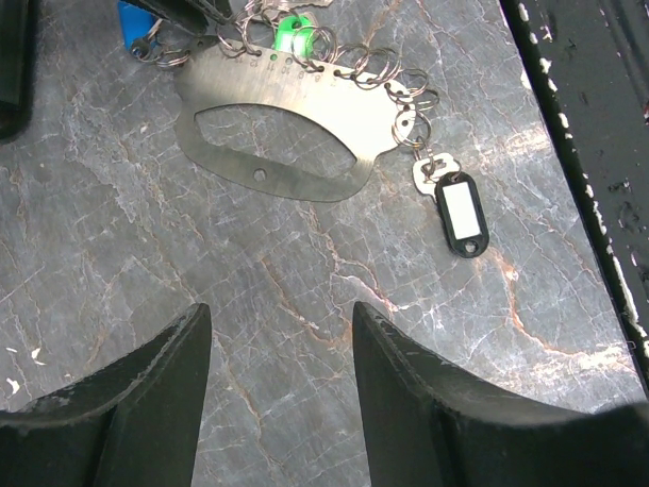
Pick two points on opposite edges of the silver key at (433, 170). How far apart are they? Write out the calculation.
Actual span ~ 2.6 cm
Endpoints: (417, 188), (449, 154)
Span in pixels = sqrt((449 - 417)**2 + (188 - 154)**2) = 47 px
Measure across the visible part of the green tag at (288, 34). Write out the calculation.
Actual span ~ 2.1 cm
Endpoints: (275, 34), (310, 36)
Span in pixels = sqrt((310 - 275)**2 + (36 - 34)**2) = 35 px
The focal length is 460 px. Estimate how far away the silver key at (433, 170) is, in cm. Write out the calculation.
Depth = focal length * actual span / span in pixels = 460 * 2.6 / 47 = 25.4 cm
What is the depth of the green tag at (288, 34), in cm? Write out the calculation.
Depth = focal length * actual span / span in pixels = 460 * 2.1 / 35 = 27.6 cm
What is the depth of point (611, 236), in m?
0.240
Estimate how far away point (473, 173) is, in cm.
25.5
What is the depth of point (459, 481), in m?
0.060
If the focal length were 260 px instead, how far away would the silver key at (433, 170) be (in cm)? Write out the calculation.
Depth = focal length * actual span / span in pixels = 260 * 2.6 / 47 = 14.4 cm
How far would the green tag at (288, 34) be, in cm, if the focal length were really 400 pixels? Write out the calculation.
Depth = focal length * actual span / span in pixels = 400 * 2.1 / 35 = 24.0 cm
